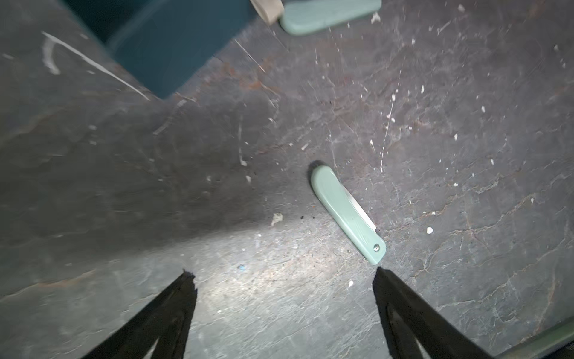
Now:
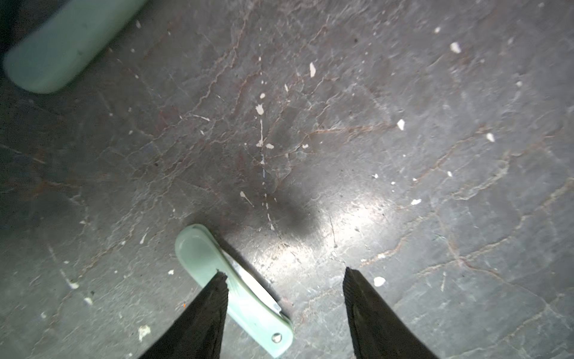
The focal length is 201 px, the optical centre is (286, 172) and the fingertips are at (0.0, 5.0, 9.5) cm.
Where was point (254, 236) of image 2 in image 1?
[370, 171]
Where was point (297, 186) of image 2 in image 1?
[401, 149]
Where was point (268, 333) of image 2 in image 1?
[371, 243]
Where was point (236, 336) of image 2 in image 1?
[339, 244]
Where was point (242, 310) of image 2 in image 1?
[354, 222]
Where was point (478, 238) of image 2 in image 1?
[481, 220]
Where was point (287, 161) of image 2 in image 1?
[399, 132]
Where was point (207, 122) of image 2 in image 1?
[365, 91]
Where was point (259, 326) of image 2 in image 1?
[364, 236]
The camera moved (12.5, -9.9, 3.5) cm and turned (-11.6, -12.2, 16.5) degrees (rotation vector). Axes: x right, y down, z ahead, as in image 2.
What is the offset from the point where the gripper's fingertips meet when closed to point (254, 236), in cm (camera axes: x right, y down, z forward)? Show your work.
Same point in image 1: (370, 171)
Lens distortion: small
Corrected for the turn = (370, 171) rotated by (11.6, 12.2, -16.5) degrees = (419, 92)
Shift in x = 419 - 254 = 165 px
Pixels from centre = 419 - 286 = 133 px
Depth = (focal length · move right - pixels from centre · move ahead) / shift = (201 · 12.5 - 133 · 3.5) / 165 = (2512.5 - 465.5) / 165 = 2047 / 165 = 12.4 cm
Right of the camera ≈ -2.0 cm
Down from the camera ≈ 3.7 cm
Offset = (right, down, depth) - fingertips = (-2.0, 3.7, 12.4) - (0.0, 5.0, 9.5) = (-2.0, -1.3, 2.9) cm
Is that point where the fingertips would close? no
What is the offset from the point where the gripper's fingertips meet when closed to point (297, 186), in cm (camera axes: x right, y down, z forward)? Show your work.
Same point in image 1: (401, 149)
Lens distortion: small
Corrected for the turn = (401, 149) rotated by (11.6, 12.2, -16.5) degrees = (456, 51)
Shift in x = 456 - 297 = 159 px
Pixels from centre = 456 - 286 = 170 px
Depth = (focal length · move right - pixels from centre · move ahead) / shift = (201 · 12.5 - 170 · 3.5) / 159 = (2512.5 - 595) / 159 = 1917.5 / 159 = 12.1 cm
Right of the camera = (x - centre x) · depth / focal length = (297 - 286) · 12.1 / 201 = 0.7 cm
Down from the camera = (y - centre y) · depth / focal length = (186 - 172) · 12.1 / 201 = 0.8 cm
Offset = (right, down, depth) - fingertips = (0.7, 0.8, 12.1) - (0.0, 5.0, 9.5) = (0.7, -4.2, 2.6) cm
Is that point where the fingertips would close? no
